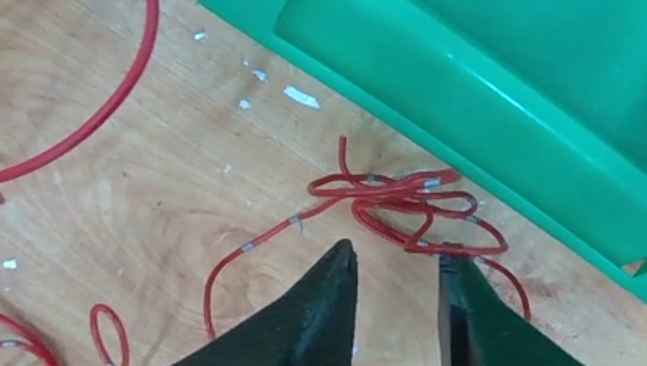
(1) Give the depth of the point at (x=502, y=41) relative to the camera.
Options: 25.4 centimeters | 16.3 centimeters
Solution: 16.3 centimeters
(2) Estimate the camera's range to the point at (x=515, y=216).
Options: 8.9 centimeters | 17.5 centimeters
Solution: 17.5 centimeters
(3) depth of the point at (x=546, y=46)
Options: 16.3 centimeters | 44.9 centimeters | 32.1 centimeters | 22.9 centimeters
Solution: 16.3 centimeters
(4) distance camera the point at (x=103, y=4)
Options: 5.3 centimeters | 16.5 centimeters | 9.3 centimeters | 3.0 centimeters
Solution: 16.5 centimeters
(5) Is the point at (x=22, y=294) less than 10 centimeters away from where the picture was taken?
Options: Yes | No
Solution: No
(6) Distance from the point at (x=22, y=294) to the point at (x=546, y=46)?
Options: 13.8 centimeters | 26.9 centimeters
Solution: 13.8 centimeters
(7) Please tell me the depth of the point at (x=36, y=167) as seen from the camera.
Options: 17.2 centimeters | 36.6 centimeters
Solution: 17.2 centimeters
